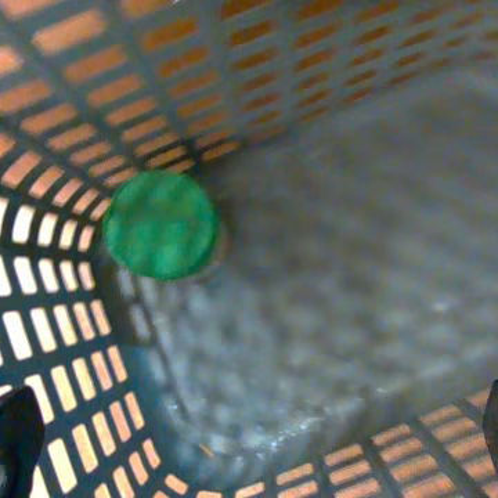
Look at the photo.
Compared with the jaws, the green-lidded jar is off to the left.
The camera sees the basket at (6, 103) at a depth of 205 millimetres.
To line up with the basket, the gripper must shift left.
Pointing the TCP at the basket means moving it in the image up.
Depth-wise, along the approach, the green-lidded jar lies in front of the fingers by 176 millimetres.
